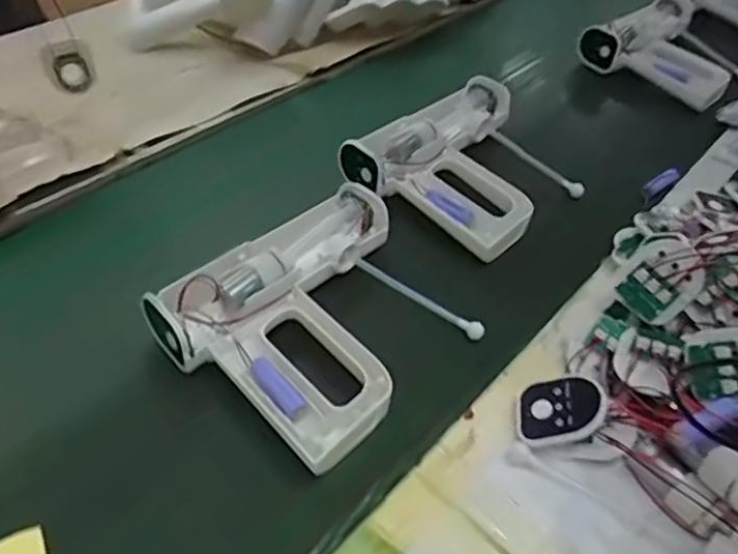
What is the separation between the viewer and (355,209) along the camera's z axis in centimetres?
57.0

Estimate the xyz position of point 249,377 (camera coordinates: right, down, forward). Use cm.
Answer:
(-8.0, 6.8, 43.3)

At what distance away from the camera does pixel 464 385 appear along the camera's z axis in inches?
19.34

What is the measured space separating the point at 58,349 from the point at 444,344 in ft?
1.594

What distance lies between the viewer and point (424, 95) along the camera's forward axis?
990 millimetres

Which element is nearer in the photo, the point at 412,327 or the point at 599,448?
the point at 599,448

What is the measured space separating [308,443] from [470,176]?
0.336 metres

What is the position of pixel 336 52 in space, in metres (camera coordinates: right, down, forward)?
(-0.042, -0.292, 0.848)

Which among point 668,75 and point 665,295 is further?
point 668,75

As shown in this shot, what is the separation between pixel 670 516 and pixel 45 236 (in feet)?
2.248

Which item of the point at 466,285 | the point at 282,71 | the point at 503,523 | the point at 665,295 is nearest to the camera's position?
the point at 503,523

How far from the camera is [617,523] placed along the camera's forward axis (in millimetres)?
379

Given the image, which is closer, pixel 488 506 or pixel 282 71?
pixel 488 506

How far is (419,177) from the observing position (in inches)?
24.58

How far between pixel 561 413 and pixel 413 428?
0.375 feet

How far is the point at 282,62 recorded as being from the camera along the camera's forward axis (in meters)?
0.830

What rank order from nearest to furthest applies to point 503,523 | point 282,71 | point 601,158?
point 503,523, point 282,71, point 601,158

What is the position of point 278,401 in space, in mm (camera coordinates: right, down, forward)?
(-60, 83, 424)

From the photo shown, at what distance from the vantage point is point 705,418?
378mm

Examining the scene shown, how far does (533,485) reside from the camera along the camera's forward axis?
15.43 inches

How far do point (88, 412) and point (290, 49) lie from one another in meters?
0.516

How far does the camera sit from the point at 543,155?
38.41 inches

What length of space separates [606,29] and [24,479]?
0.900m
